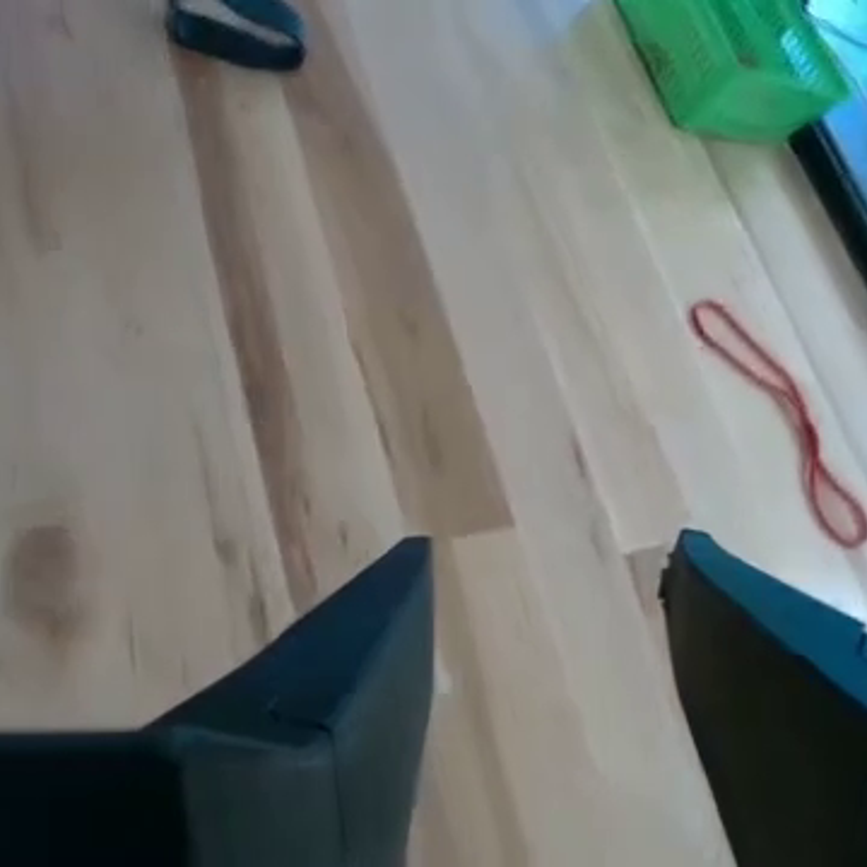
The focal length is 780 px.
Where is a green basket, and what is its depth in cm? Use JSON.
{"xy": [742, 104], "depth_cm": 45.4}
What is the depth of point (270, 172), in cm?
30.4
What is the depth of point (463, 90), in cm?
38.6
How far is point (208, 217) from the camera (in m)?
0.281
